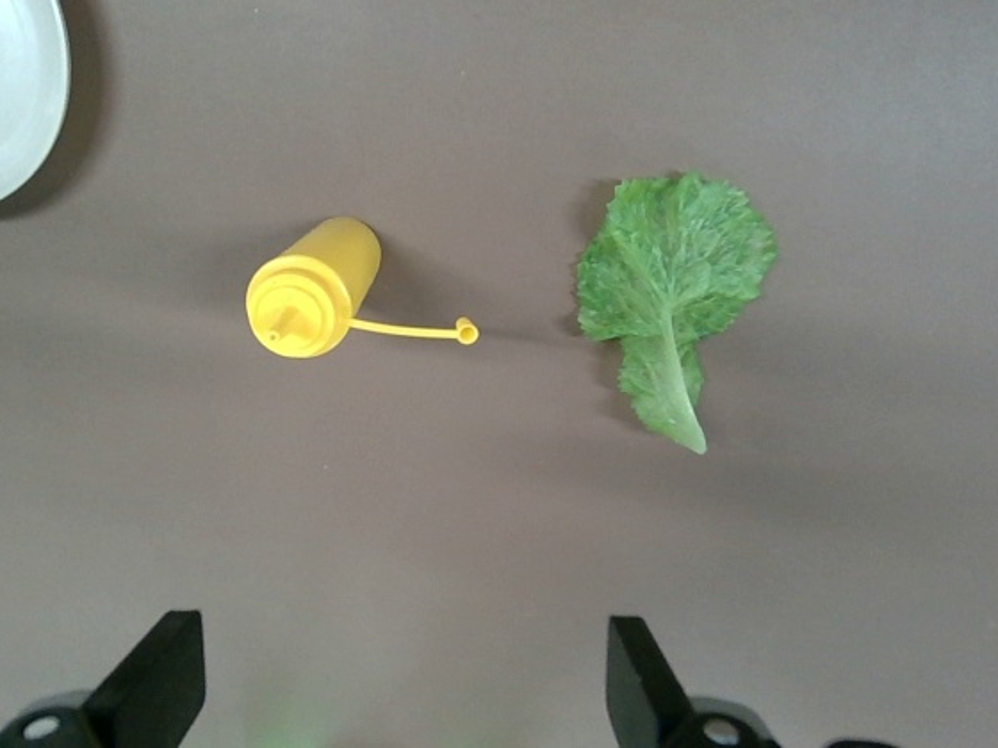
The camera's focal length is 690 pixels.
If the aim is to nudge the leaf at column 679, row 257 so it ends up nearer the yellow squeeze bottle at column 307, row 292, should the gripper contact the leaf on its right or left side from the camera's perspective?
right
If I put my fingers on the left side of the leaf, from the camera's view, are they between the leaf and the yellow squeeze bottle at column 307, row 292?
yes
